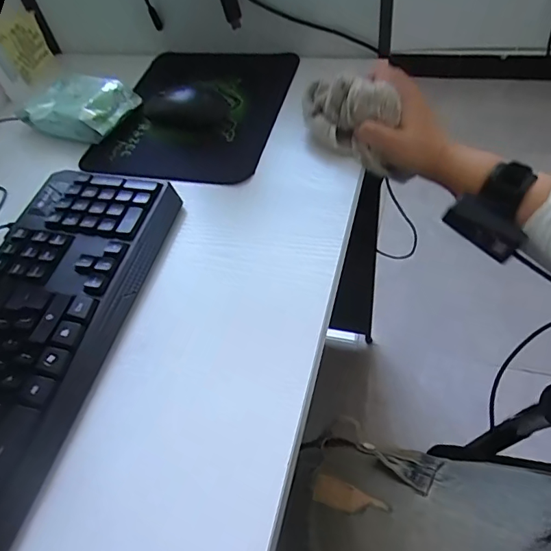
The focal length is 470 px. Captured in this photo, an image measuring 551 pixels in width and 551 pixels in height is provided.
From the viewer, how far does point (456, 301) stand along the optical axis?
1090 millimetres

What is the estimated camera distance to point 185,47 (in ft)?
2.103

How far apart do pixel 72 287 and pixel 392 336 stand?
915 mm

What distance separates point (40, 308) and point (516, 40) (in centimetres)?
218.9

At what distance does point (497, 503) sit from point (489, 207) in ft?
0.883

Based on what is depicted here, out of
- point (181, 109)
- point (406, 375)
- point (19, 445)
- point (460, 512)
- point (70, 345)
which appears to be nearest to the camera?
point (19, 445)

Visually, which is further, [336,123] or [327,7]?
[327,7]

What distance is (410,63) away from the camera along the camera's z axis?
74.69 inches

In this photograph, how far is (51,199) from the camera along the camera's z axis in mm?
463

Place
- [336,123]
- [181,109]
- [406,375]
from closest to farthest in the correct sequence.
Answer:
1. [336,123]
2. [181,109]
3. [406,375]

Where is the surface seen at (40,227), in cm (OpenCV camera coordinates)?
(-22.1, -4.5, 44.0)

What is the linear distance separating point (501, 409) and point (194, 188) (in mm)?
980

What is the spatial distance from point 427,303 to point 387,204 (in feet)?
1.378

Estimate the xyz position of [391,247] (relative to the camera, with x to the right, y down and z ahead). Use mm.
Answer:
(216, -52, 869)

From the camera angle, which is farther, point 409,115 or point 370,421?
point 370,421

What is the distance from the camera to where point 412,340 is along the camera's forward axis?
1161 mm

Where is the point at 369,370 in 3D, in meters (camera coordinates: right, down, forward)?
(0.245, 0.246, 1.214)

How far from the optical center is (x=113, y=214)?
44.0cm

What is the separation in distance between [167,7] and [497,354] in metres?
0.985

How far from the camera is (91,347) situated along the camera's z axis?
1.220 ft

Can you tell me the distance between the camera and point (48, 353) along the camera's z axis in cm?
35.8

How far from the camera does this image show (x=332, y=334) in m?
1.208

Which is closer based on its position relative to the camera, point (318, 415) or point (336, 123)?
point (336, 123)
